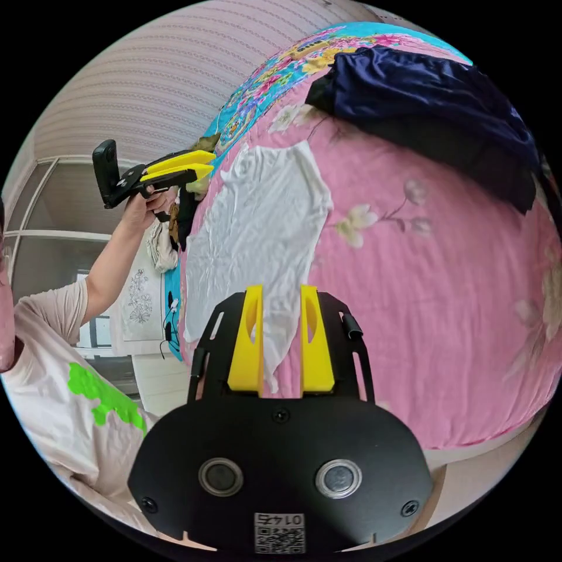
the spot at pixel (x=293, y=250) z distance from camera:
0.271 m
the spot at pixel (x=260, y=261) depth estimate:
0.341 m
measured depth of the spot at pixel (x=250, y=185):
0.396 m
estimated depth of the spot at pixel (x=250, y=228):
0.386 m
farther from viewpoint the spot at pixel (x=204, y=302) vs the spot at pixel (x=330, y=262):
The spot at pixel (x=204, y=302)
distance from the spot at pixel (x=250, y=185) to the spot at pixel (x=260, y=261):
0.235 m
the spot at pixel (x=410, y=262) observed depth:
0.149 m
